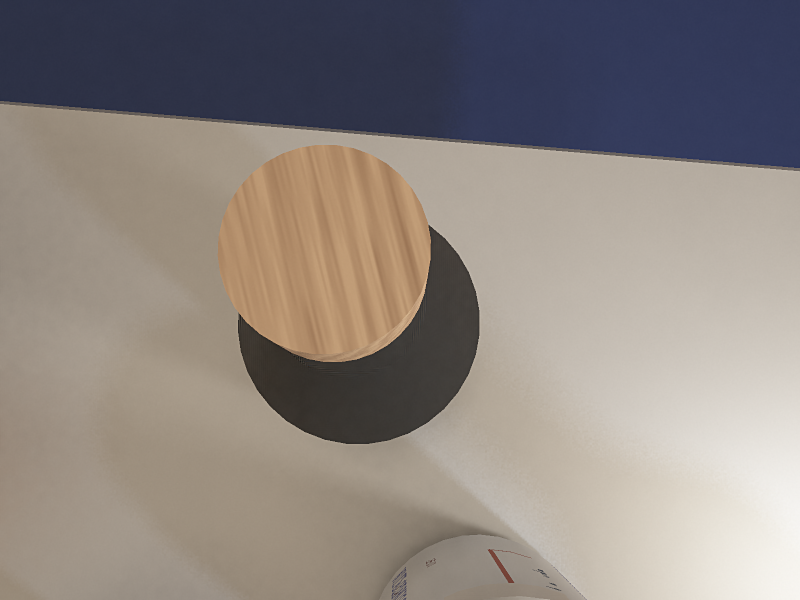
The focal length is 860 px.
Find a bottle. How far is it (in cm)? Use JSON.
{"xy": [346, 296], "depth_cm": 12.0}
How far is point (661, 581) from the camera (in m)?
0.34
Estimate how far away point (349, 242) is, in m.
0.12
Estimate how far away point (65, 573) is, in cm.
33.9
